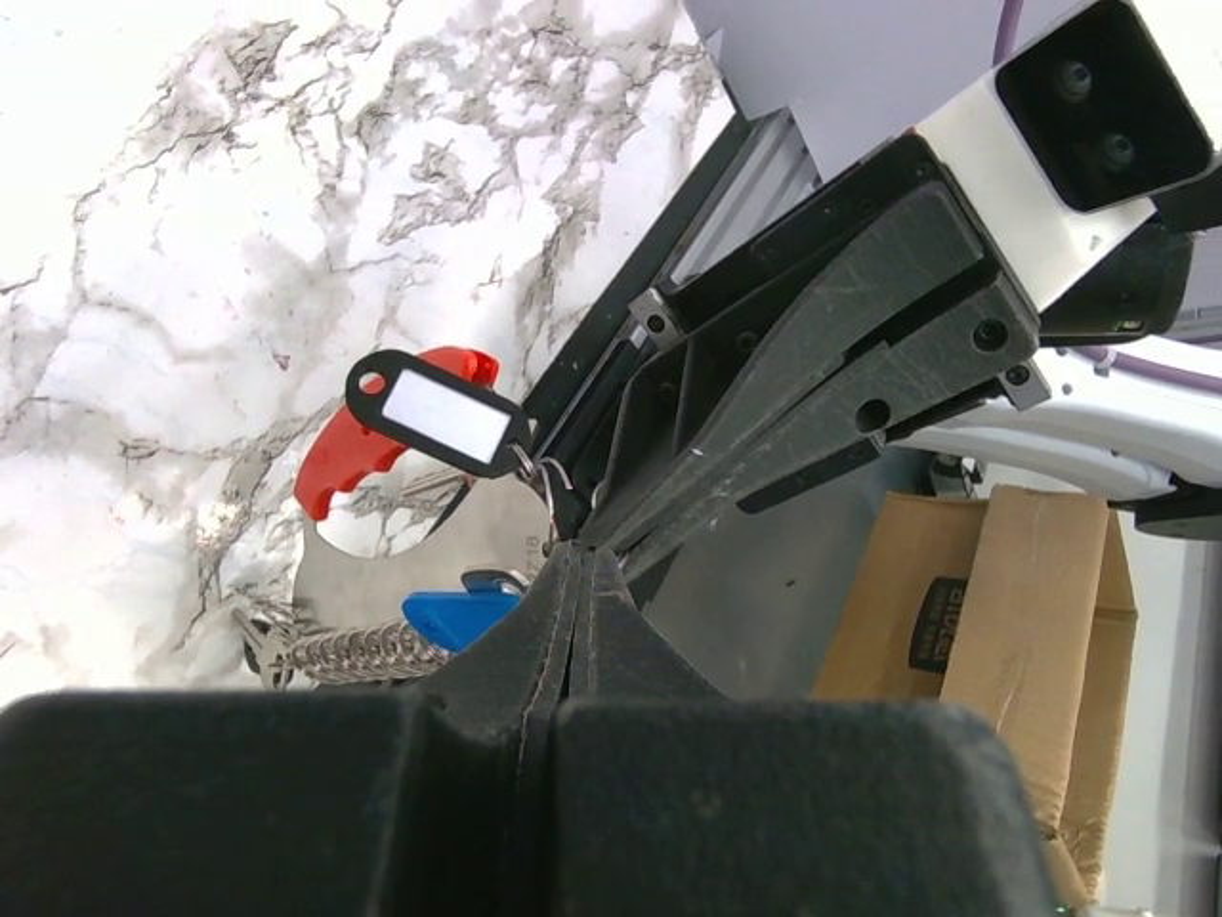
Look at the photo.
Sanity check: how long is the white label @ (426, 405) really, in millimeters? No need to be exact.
Approximately 30 millimetres.
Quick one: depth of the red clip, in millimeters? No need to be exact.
246 millimetres.
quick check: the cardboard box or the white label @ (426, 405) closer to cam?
The white label is closest.
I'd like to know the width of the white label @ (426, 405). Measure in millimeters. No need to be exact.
roughly 14 millimetres
